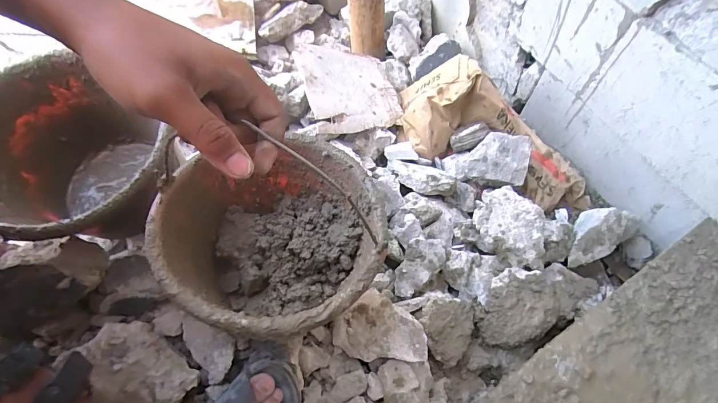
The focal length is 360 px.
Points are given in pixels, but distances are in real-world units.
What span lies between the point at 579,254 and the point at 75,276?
80.8 centimetres

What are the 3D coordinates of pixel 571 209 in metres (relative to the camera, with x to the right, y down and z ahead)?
(0.495, 0.018, 0.847)

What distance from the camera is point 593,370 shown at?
501 millimetres

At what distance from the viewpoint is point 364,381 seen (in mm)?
505

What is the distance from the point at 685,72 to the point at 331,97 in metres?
0.61

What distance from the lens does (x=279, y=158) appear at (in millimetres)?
473

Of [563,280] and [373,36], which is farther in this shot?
[373,36]

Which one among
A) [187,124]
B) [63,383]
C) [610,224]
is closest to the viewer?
[187,124]

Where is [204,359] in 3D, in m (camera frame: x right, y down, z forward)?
(-0.198, 0.203, 0.467)

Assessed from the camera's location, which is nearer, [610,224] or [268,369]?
[268,369]

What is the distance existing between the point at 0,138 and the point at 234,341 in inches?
15.48

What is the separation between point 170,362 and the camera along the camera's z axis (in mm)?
447

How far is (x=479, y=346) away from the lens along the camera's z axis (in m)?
0.60

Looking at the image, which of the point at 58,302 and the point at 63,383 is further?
the point at 58,302

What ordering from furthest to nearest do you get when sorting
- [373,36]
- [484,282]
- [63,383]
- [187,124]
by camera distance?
[373,36] → [484,282] → [63,383] → [187,124]

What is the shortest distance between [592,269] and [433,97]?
0.50 metres

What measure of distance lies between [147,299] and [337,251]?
0.922 ft

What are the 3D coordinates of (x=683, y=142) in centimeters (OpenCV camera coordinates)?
(58.2, -10.5, 65.3)

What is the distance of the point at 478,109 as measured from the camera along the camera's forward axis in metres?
0.77

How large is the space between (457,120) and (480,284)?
35.9cm

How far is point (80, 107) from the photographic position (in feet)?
1.69

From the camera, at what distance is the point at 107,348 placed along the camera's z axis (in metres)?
0.43

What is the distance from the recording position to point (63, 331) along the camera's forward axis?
472 mm
